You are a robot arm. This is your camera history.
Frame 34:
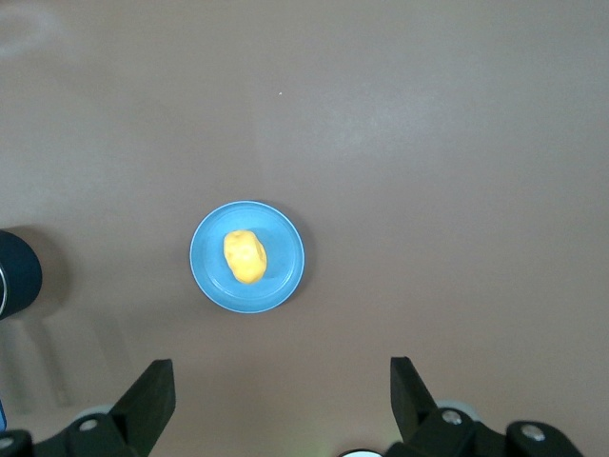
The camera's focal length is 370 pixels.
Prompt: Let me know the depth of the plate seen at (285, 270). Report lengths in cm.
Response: 64.1 cm

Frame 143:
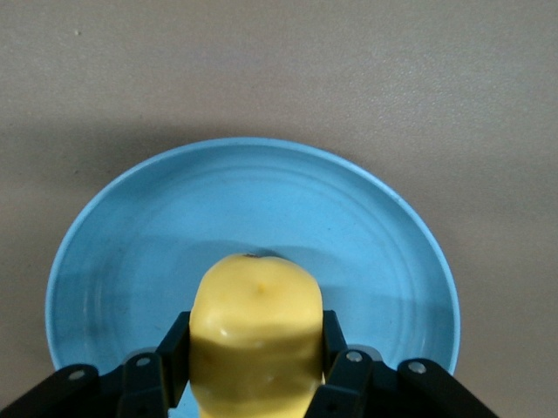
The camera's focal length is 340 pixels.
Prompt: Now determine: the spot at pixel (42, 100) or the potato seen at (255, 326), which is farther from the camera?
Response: the spot at pixel (42, 100)

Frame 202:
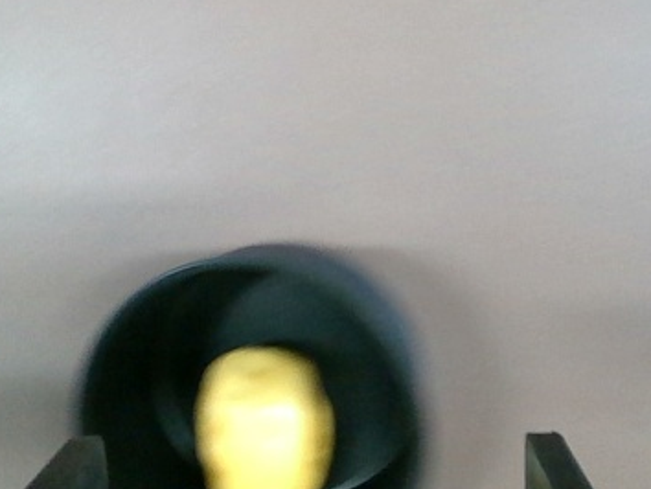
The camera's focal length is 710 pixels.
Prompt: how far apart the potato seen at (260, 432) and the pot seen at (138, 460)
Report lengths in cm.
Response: 7.4 cm

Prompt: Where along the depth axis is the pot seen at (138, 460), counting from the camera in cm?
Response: 38.7 cm

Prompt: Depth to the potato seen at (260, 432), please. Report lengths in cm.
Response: 35.8 cm

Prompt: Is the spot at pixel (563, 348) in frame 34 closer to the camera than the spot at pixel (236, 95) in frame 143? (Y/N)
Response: N

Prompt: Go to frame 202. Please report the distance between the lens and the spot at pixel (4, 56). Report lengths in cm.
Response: 42.1 cm

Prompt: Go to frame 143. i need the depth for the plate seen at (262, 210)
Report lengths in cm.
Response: 15.8 cm

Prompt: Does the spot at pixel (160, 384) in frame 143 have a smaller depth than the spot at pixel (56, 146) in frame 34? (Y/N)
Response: Y

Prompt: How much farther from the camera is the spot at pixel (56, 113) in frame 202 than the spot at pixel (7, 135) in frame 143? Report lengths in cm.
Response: 25.8 cm

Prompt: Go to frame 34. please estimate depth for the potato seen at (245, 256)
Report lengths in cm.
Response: 58.8 cm

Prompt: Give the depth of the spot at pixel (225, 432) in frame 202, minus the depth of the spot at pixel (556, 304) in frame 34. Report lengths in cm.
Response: -29.0 cm

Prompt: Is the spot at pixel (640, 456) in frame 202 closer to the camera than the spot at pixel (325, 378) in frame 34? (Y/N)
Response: Y

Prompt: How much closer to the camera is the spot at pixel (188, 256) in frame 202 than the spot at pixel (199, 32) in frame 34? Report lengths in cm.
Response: 17.7 cm

